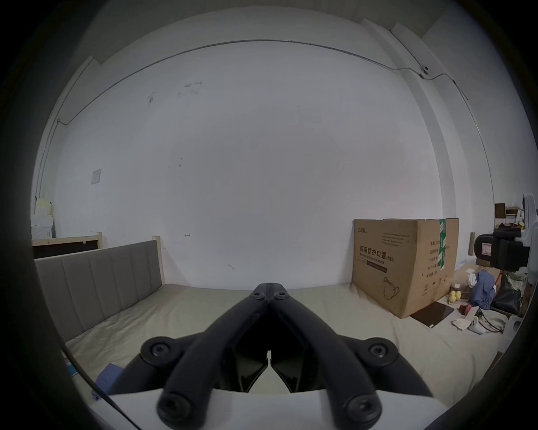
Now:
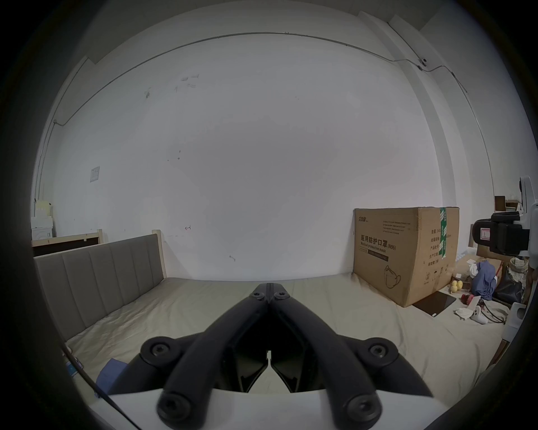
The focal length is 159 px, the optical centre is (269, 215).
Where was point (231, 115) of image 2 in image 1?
[233, 123]
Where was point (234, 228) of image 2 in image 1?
[233, 237]
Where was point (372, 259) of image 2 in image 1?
[371, 270]
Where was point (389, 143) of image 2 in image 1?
[390, 153]
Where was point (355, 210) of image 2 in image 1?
[354, 221]
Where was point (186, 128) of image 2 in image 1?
[188, 136]
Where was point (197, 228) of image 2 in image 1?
[197, 236]
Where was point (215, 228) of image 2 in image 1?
[215, 236]
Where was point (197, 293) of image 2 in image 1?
[196, 301]
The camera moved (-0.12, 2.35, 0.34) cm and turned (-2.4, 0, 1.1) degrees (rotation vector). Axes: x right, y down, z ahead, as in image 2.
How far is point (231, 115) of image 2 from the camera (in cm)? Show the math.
In image 1: (233, 123)
Lens distortion: too large to triangulate
Depth ≈ 107.3 cm
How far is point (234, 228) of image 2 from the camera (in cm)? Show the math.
In image 1: (233, 237)
Lens distortion: small
Without the rotation = (233, 237) rotated by (2.4, 0, -1.1) degrees = (234, 231)
Parallax in y = 231 - 228 = 3 px, too small to triangulate
Depth ≈ 109.3 cm
